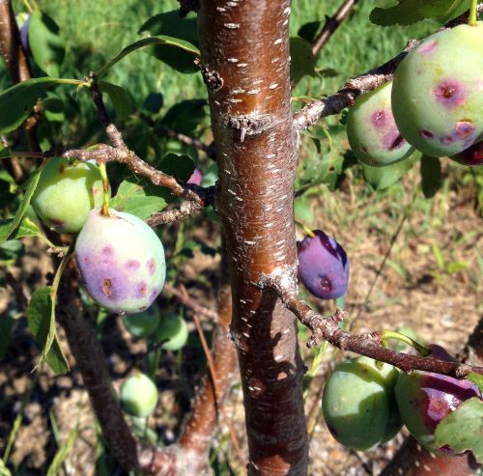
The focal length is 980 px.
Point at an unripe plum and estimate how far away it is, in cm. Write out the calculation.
Location: (120, 261)
Edge pixels: (97, 209), (142, 310)
Size in pixels = √((142 − 97)² + (310 − 209)²) = 111 px
Actual size ≈ 4.3 cm
Distance from the camera = focal length × actual size / size in pixels = 980 × 4.3 / 111 = 38.0 cm
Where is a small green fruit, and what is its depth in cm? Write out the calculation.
Location: (67, 194)
Edge pixels: (50, 227), (83, 162)
Size in pixels = √((83 − 50)² + (227 − 162)²) = 73 px
Actual size ≈ 3.0 cm
Distance from the camera = focal length × actual size / size in pixels = 980 × 3.0 / 73 = 40.3 cm
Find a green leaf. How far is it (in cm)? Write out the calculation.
Location: (164, 45)
Edge pixels: (98, 71), (198, 49)
Size in pixels = √((198 − 98)² + (71 − 49)²) = 102 px
Actual size ≈ 4.6 cm
Distance from the camera = focal length × actual size / size in pixels = 980 × 4.6 / 102 = 44.2 cm
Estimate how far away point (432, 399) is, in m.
0.380
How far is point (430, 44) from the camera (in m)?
0.327
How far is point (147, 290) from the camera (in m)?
0.382
